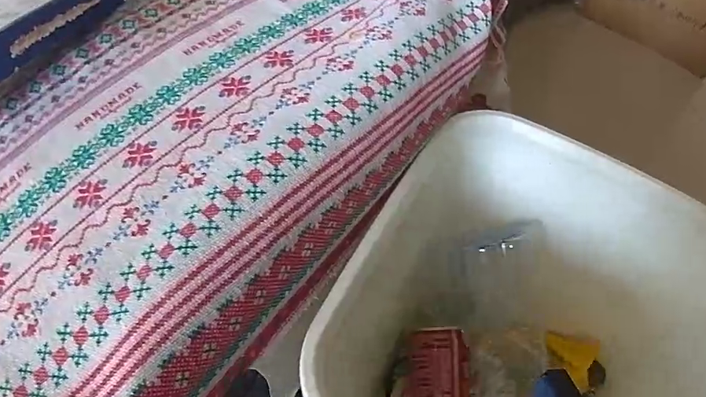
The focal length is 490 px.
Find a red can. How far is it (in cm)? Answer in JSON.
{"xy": [437, 376], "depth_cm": 39.1}
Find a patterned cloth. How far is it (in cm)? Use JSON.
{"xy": [121, 195], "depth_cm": 17.9}
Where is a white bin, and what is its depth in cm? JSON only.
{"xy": [685, 226], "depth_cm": 28.8}
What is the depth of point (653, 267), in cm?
32.5
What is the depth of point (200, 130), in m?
0.201
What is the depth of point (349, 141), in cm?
20.5
